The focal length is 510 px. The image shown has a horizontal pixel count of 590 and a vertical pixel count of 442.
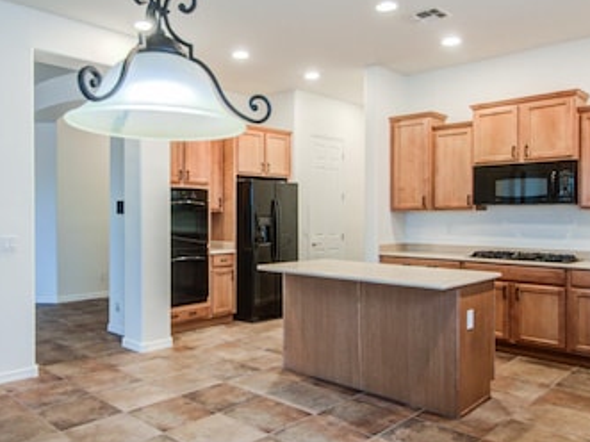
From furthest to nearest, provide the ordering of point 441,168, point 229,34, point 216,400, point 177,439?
point 441,168 > point 229,34 > point 216,400 > point 177,439

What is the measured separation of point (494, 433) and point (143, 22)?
393 cm

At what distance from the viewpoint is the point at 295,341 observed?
4.28 meters

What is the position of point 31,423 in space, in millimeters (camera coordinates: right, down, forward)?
(-1674, 1280, 3096)

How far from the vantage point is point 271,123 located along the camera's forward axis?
7240mm

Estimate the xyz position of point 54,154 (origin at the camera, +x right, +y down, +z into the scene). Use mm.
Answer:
(-3489, -966, 7065)

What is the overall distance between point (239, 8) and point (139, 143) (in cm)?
154

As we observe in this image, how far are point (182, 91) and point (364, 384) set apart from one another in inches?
110

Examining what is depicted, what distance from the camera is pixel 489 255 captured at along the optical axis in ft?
17.7

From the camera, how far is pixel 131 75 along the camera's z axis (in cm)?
178

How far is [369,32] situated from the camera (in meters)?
4.76

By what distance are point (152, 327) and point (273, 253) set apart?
1.96 meters

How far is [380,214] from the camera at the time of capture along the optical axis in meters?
5.89

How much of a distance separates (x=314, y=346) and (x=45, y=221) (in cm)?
494

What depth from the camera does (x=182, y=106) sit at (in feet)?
5.85

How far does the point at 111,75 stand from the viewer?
1.85m

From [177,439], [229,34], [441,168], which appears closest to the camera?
[177,439]

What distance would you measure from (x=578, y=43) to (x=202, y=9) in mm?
3590

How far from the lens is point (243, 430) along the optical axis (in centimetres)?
314

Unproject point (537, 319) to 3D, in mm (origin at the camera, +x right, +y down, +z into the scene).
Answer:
(2111, 873, 4832)

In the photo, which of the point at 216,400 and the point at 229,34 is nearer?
the point at 216,400

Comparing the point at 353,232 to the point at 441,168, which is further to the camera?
the point at 353,232

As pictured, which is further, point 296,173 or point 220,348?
point 296,173
